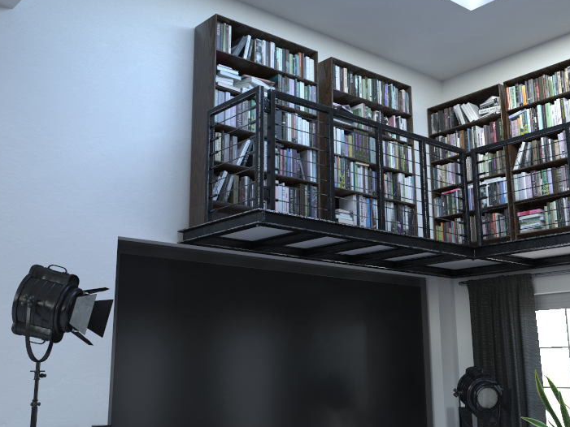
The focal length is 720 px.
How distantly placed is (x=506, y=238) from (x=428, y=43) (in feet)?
6.39

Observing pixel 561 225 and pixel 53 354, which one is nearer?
pixel 53 354

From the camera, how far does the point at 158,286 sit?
16.9 ft

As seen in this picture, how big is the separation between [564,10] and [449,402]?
3673 mm

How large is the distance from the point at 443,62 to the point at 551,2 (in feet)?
4.42

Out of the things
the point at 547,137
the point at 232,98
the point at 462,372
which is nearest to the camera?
the point at 232,98

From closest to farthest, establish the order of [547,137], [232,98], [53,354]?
[53,354] < [232,98] < [547,137]

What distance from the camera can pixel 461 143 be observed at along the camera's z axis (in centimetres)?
697

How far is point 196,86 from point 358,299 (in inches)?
94.0

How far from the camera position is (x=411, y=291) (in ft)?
22.6

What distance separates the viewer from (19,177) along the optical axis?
451 cm

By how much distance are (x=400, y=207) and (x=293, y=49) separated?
5.54ft

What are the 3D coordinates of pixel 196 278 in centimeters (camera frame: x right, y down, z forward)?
(-66, 48, 536)

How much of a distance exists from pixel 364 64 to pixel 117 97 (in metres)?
2.70

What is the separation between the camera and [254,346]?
5.60 metres

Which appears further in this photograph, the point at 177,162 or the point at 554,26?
the point at 554,26

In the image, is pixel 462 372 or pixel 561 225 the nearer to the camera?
pixel 561 225

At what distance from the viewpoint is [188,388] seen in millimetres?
5163

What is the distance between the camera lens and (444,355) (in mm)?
6861

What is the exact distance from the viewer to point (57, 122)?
473cm

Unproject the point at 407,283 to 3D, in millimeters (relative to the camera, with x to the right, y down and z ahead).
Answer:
(1168, 668, 6870)

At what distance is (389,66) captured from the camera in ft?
23.2

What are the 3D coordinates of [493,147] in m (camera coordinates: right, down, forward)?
(1.70, -0.54, 5.88)
